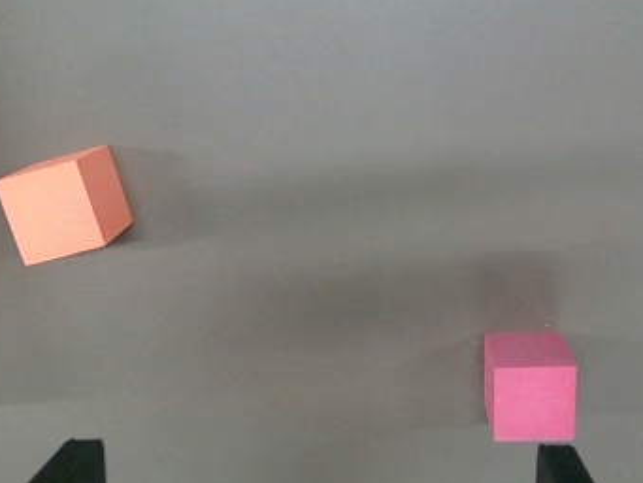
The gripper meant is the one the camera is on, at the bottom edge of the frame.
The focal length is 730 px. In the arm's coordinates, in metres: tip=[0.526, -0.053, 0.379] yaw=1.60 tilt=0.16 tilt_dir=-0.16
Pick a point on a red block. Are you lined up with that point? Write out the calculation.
Red block: at (528, 365)
Going straight down, the gripper lands at: (371, 138)
Error right in the picture ≈ 0.111 m
Error up in the picture ≈ -0.156 m
Picture right, in the arm's axes = (cos(yaw), sin(yaw)) = (cos(1.60), sin(1.60)) = (-0.029, 1.000)
Picture up, in the arm's axes = (-sin(yaw), cos(yaw)) = (-1.000, -0.029)
Move = error right × picture right + error up × picture up = 0.111 × (-0.029, 1.000) + (-0.156) × (-1.000, -0.029) = (0.153, 0.116) m
Goal = tip + move = (0.526, -0.053) + (0.153, 0.116) = (0.679, 0.063) m
Distance to move = √(0.153² + 0.116²) = 0.192 m
Lined up (within 0.02 m)? 0.192 ≥ 0.02, so no
